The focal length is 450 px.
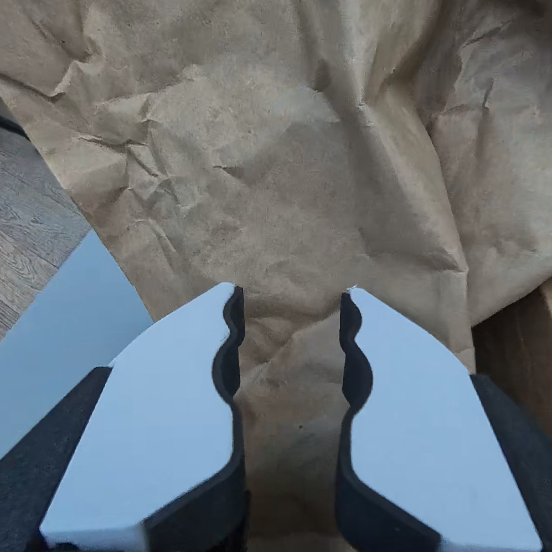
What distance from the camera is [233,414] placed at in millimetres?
80

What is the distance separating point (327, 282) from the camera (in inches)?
5.36

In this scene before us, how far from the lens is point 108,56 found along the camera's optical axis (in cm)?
13.4

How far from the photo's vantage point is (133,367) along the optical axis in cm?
9.2

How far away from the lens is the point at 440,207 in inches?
4.68

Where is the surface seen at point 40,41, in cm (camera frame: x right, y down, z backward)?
(-6.4, -6.3, -13.5)

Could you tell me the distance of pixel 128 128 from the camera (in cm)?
13.8

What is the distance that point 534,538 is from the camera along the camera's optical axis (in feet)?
0.188

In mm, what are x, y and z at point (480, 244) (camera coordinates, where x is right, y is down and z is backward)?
(62, -8, -135)

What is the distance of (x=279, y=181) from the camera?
0.130m

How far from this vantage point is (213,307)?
0.113m

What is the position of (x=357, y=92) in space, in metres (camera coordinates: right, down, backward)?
(0.020, -0.042, -0.112)
